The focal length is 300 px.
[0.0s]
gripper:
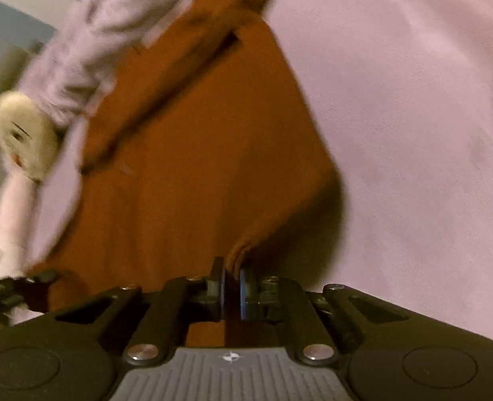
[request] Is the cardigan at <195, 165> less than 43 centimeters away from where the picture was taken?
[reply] yep
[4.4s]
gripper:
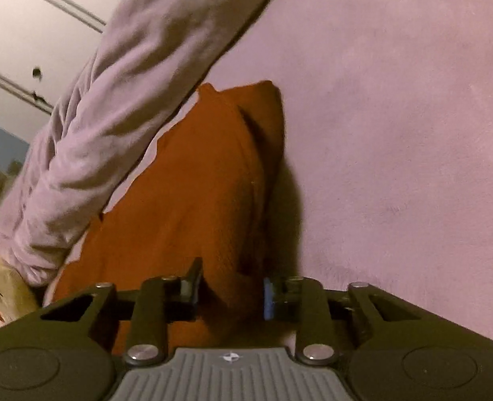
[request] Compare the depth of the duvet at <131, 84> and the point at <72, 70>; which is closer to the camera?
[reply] the duvet at <131, 84>
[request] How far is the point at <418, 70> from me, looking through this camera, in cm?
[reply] about 13.4 centimeters
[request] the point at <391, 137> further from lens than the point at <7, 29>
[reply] nope
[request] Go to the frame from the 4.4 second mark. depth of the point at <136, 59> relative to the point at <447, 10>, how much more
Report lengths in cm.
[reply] about 22.6 centimeters
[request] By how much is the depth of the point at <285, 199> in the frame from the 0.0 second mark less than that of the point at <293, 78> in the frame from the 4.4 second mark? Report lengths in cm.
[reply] 4.9 centimeters
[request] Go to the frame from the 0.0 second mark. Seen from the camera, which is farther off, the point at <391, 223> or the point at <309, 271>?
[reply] the point at <309, 271>
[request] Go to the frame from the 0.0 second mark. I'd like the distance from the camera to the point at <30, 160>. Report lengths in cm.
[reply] about 69.4 centimeters
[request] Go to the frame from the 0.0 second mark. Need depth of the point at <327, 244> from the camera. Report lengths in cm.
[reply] about 15.3 centimeters
